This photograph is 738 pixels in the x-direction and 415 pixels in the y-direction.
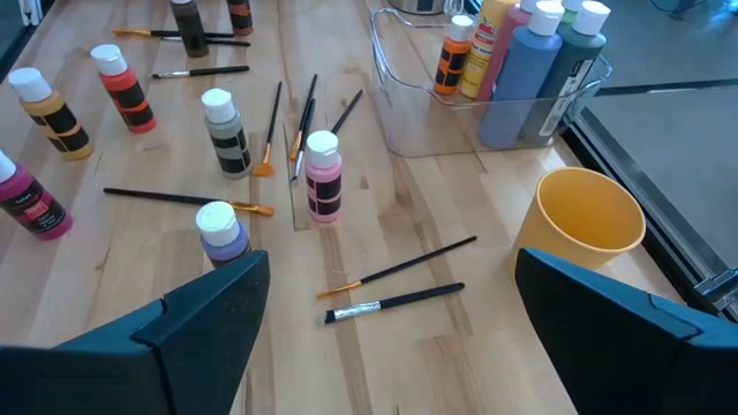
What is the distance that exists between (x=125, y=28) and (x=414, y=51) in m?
0.467

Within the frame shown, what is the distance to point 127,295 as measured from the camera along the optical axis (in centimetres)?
32.8

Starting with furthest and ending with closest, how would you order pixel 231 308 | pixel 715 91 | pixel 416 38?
pixel 715 91, pixel 416 38, pixel 231 308

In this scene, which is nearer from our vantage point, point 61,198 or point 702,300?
point 702,300

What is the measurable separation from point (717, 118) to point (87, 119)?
106.88 inches

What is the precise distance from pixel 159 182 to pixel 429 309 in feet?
1.033

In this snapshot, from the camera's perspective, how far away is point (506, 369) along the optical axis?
0.309 meters

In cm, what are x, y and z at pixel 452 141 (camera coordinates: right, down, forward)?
(10.1, -7.5, 44.1)

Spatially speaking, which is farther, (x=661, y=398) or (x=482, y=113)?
(x=482, y=113)

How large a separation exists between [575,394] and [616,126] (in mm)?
2224

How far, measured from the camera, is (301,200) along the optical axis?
405mm

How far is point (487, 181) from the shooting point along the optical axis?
0.439 meters

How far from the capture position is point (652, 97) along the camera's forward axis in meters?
2.065

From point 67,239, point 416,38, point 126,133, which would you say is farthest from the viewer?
point 416,38

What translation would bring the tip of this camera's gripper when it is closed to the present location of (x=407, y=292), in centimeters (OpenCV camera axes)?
(2.7, 6.2, 23.8)

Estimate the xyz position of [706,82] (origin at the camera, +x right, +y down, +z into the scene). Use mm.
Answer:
(2006, -721, 2189)

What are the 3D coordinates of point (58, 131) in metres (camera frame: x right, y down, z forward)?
(-0.324, -0.076, 0.389)

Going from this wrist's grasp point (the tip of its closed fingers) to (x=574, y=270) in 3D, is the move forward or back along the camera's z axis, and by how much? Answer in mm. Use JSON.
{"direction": "back", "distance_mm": 21}

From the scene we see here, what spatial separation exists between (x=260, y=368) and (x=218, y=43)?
50.1cm

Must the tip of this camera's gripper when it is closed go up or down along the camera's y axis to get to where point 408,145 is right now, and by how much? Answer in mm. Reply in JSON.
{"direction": "up", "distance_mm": 87}

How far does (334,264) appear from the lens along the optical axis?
360 mm

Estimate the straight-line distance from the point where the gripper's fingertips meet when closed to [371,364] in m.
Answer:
0.226

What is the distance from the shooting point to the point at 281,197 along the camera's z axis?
0.406 metres

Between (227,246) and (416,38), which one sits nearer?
(227,246)

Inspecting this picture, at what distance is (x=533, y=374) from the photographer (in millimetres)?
308

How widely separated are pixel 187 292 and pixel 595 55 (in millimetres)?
441

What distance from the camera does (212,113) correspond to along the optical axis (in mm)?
350
